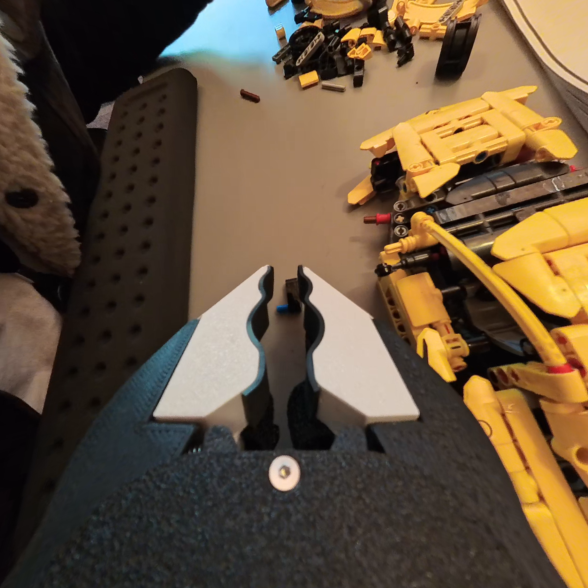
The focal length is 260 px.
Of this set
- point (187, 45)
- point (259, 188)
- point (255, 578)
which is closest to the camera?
point (255, 578)

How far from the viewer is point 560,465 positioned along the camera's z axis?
0.280 ft

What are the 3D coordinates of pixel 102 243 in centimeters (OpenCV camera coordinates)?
(-15.5, -4.0, 20.4)

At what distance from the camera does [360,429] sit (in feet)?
0.199

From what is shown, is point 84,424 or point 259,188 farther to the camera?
point 259,188

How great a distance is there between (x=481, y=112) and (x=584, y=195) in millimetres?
71

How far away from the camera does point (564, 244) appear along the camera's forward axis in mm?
87

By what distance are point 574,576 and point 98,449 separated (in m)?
0.132

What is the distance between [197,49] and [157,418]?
421 millimetres

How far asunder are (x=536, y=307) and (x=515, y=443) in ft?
0.153

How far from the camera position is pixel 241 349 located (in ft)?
0.269

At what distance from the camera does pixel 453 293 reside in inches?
4.53

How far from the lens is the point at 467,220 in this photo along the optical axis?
124mm

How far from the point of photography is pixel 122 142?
0.245 metres

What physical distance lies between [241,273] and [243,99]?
0.193 m

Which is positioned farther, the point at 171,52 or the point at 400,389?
the point at 171,52

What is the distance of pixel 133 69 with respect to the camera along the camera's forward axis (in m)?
0.314

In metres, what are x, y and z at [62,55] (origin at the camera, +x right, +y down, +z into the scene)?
(-0.235, -0.242, 0.258)

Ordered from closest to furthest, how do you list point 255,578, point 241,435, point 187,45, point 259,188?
point 255,578, point 241,435, point 259,188, point 187,45

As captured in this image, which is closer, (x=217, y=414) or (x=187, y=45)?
(x=217, y=414)

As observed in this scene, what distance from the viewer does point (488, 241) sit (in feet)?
0.377

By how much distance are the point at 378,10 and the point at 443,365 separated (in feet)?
1.020

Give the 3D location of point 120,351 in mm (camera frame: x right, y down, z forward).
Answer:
(-114, 38, 166)
